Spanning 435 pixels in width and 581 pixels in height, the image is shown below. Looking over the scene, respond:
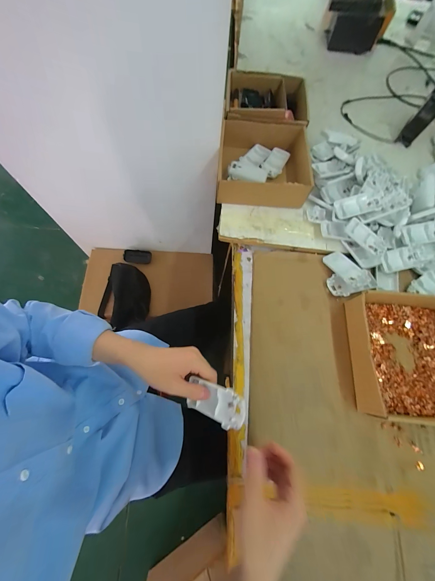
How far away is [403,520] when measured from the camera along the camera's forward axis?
1.208ft

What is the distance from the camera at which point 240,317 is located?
0.481 metres

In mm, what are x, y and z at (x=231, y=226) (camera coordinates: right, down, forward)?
(29, -146, 529)

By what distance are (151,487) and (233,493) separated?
0.206 m

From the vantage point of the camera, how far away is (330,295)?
1.632 ft

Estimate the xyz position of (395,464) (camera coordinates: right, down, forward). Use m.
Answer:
(0.294, 0.290, 0.396)

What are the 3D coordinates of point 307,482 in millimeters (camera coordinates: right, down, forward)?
(136, 297, 361)

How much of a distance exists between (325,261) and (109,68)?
1.713 ft

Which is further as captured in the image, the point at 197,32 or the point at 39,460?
the point at 197,32

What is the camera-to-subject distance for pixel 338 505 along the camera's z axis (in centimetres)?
36.8

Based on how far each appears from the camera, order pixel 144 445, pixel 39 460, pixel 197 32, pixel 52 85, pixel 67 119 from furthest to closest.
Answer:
pixel 144 445
pixel 67 119
pixel 52 85
pixel 197 32
pixel 39 460

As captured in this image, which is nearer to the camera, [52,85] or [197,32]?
[197,32]

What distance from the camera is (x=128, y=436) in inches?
16.11

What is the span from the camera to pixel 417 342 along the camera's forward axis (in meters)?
0.463

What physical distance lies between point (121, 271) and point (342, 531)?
877mm

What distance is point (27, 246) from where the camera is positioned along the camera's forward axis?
121.5cm

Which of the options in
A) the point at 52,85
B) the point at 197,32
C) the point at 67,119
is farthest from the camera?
the point at 67,119

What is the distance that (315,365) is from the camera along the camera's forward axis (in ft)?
1.489

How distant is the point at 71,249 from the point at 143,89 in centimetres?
106.5

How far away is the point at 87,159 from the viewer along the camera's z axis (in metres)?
0.557

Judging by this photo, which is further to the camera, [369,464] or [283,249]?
[283,249]

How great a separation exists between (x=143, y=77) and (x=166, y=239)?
0.529 m

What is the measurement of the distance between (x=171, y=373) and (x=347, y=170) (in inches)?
23.22
